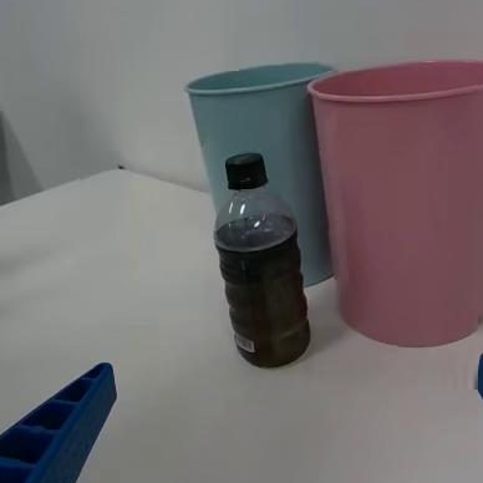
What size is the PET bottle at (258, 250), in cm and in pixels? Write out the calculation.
Physical size: about 18.5 cm
Endpoints: (240, 154), (280, 366)
Size in pixels = sqrt((280 - 240)^2 + (366 - 154)^2) = 216 px
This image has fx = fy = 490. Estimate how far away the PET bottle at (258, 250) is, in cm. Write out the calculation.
Depth = focal length * physical size / size in pixels = 490 * 18.5 / 216 = 42.0 cm
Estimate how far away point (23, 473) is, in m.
0.10
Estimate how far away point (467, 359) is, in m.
0.41
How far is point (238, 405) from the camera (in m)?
0.40
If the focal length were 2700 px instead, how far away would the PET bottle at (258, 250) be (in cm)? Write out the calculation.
Depth = focal length * physical size / size in pixels = 2700 * 18.5 / 216 = 231.2 cm
